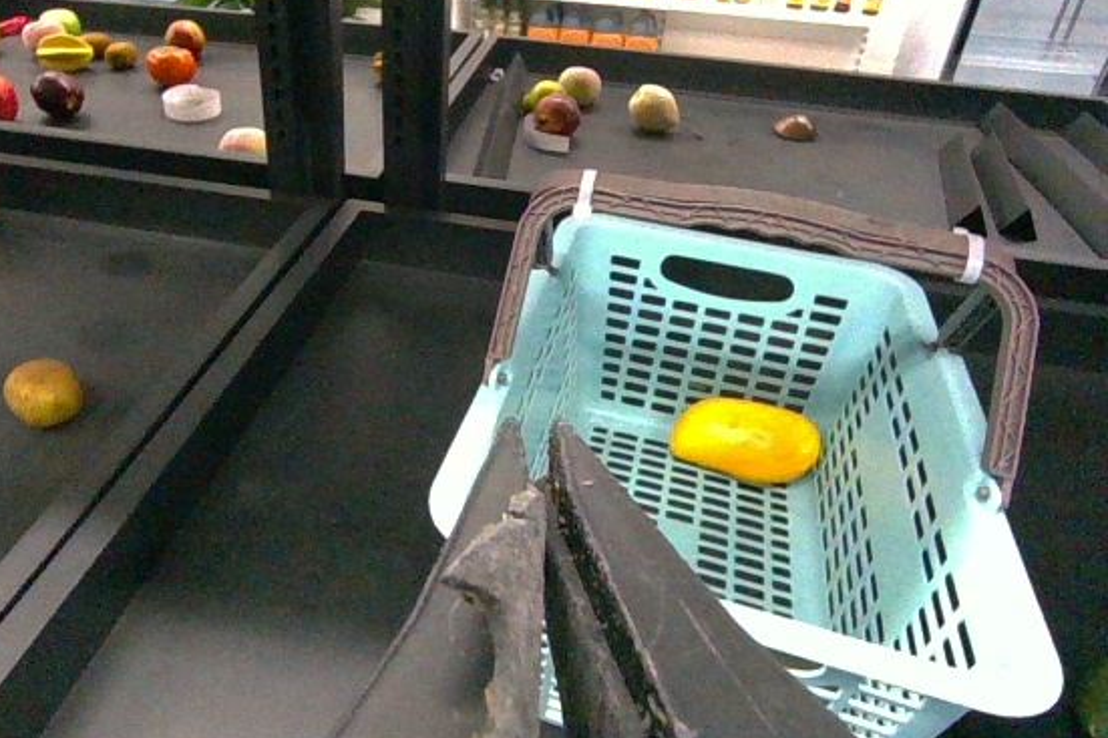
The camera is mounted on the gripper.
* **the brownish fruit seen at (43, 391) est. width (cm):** 6.5
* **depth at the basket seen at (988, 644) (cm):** 36.6
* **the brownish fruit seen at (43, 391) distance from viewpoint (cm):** 68.4
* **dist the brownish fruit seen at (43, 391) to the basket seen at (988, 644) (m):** 0.685
